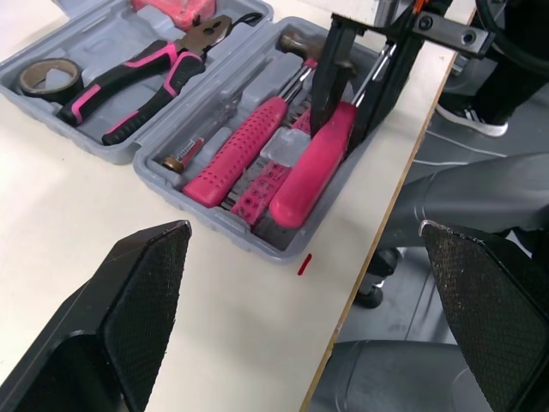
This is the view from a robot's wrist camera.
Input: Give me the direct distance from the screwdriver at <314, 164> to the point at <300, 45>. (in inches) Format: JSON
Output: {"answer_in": 5.6}
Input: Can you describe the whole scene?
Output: A grey plastic case of mostly pink and black hand tools lies on a pale tabletop, with pliers and a roll of tape in one half and pink-handled tools in the other. Black gripper parts show around the edges of the view. Beyond the table edge there are grey seats and someone's dark shoe on the floor.
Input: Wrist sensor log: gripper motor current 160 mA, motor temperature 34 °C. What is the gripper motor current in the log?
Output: 160 mA.
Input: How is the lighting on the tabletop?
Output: Bright and fairly even.
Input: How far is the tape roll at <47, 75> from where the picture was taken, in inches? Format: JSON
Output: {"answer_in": 9.9}
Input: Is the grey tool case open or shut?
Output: The grey tool case is open.
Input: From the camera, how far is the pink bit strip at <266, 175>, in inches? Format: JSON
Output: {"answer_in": 8.7}
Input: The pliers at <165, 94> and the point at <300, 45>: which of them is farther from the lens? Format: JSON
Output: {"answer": "point at <300, 45>"}
